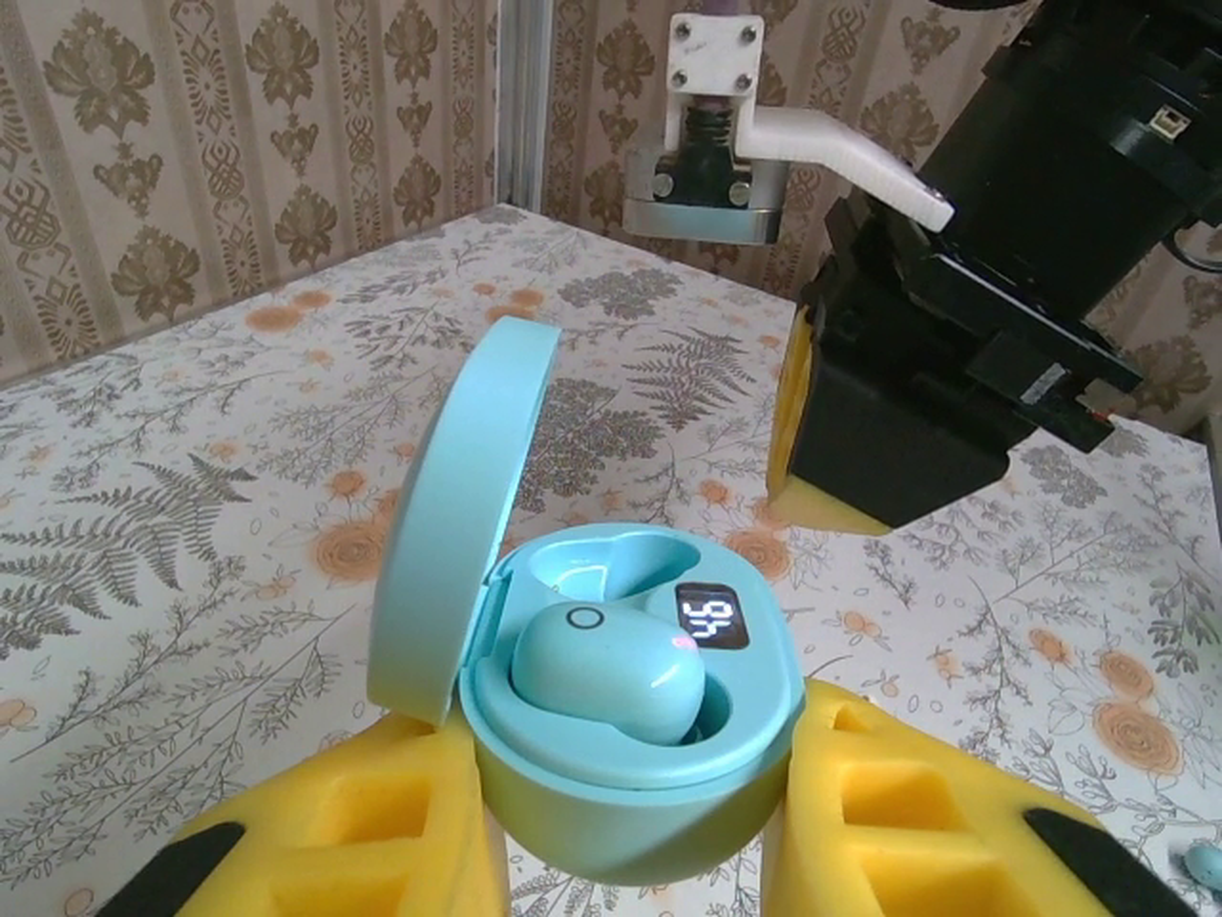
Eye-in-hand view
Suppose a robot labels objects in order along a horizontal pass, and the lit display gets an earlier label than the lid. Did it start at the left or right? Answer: right
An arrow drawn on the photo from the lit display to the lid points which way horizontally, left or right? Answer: left
